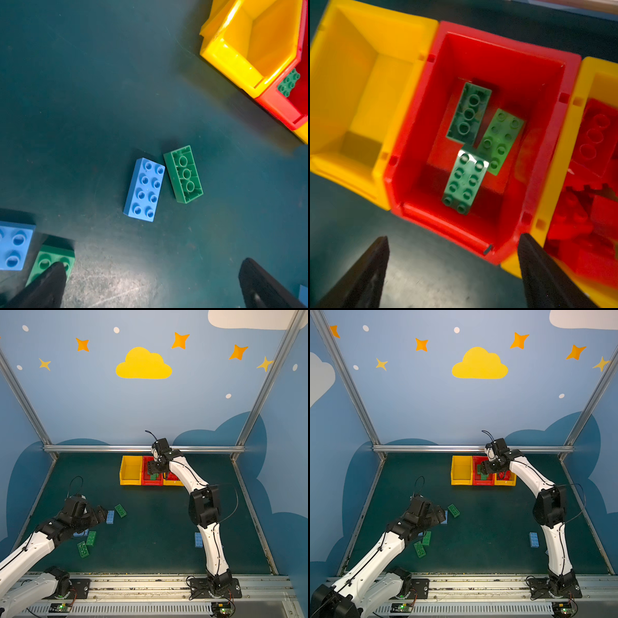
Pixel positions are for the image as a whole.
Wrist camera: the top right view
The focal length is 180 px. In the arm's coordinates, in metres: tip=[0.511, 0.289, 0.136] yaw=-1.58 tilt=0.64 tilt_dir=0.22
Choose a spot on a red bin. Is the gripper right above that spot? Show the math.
Red bin: at (439, 225)
Spot straight below the gripper: (458, 212)
Gap right in the image ~ -0.018 m
Gap up in the image ~ -0.010 m
Image right, in the arm's axes = (cos(yaw), sin(yaw)) = (cos(-1.58), sin(-1.58)) = (-0.009, -1.000)
Image up, in the arm's axes = (-sin(yaw), cos(yaw)) = (1.000, -0.009)
Move = gap right * image right + gap up * image up = -0.018 * (-0.009, -1.000) + (-0.010) * (1.000, -0.009) = (-0.010, 0.018) m
Goal = tip + move = (0.511, 0.289) + (-0.010, 0.018) = (0.501, 0.307) m
Distance to move = sqrt((-0.010)**2 + 0.018**2) = 0.021 m
Lined up (within 0.02 m)? 0.021 >= 0.02, so no
